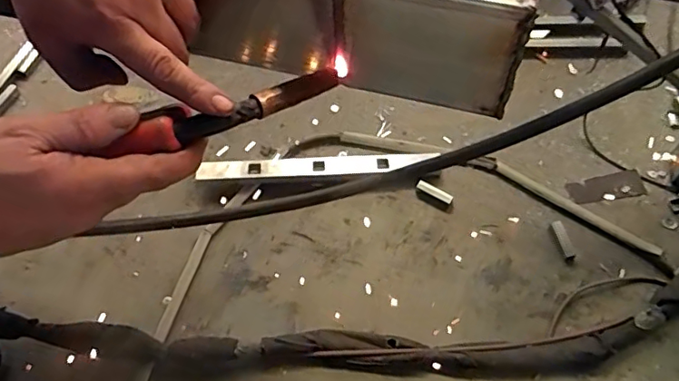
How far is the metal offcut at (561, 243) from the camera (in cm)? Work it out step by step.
Opposite edges: (554, 221), (572, 260)
Real size ≈ 8.7 cm
Size in pixels = √((572 − 554)² + (260 − 221)²) = 43 px
Focal length ≈ 540 px
Depth = focal length × real size ÷ size in pixels = 540 × 8.7 ÷ 43 = 109.3 cm
